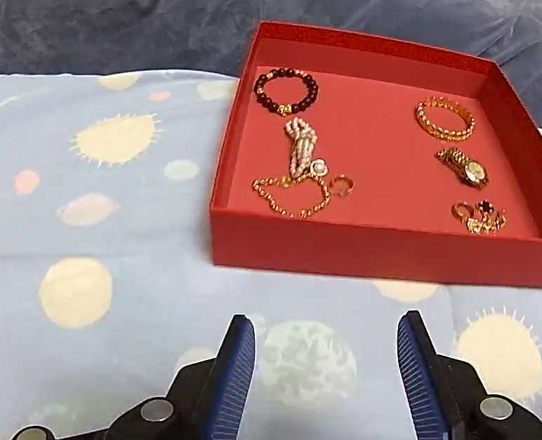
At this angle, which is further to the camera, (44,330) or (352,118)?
(352,118)

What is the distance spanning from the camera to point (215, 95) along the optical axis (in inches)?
14.49

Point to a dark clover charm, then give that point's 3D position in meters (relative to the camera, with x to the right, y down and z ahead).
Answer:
(484, 207), at (0.160, -0.010, 0.301)

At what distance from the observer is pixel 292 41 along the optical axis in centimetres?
38.6

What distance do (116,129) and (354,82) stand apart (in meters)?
0.225

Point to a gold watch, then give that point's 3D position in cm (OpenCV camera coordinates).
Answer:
(464, 167), at (15.1, -4.2, 31.7)

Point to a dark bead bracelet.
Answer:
(286, 90)

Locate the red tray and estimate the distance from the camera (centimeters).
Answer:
[396,250], 23.3 centimeters

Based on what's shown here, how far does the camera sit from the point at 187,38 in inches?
29.32

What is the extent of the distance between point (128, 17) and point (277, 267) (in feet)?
2.224

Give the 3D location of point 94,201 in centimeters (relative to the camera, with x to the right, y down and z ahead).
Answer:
(-11.9, -1.2, 27.6)

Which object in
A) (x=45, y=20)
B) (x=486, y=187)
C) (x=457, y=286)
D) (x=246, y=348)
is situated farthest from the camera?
(x=45, y=20)

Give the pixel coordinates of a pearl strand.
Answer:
[300,155]

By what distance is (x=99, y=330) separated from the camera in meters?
0.219

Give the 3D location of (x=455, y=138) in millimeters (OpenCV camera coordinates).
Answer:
(161, -72, 354)

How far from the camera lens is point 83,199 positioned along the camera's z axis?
276mm

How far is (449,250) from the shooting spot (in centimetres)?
23.1

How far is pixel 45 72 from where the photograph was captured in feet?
2.555

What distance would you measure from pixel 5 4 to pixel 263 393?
89.1 centimetres

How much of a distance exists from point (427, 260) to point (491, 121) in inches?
8.70

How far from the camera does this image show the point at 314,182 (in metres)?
0.308

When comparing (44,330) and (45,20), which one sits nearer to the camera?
(44,330)

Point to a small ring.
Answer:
(342,186)
